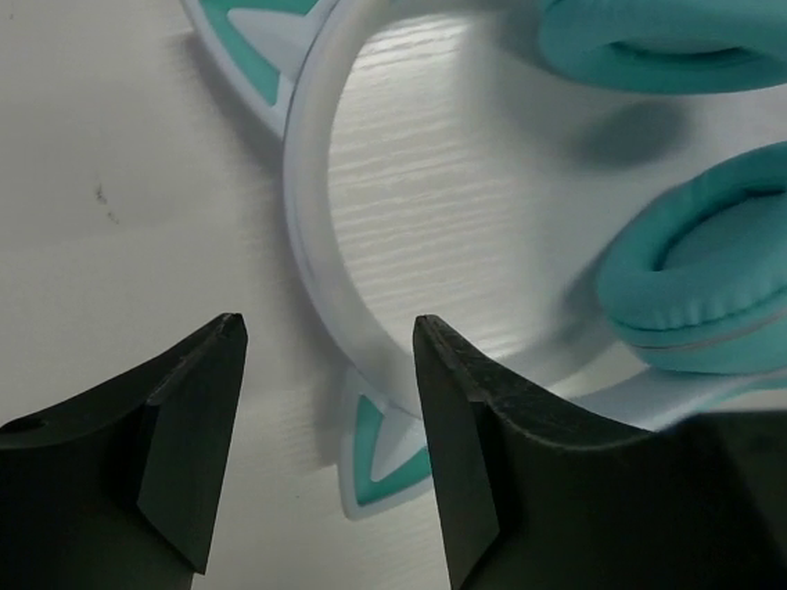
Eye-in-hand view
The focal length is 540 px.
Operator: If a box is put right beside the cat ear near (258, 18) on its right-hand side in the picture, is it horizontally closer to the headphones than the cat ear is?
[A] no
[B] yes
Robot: [B] yes
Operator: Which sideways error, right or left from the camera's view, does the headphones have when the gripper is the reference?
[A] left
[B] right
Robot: [B] right
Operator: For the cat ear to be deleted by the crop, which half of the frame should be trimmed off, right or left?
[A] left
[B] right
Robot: [A] left
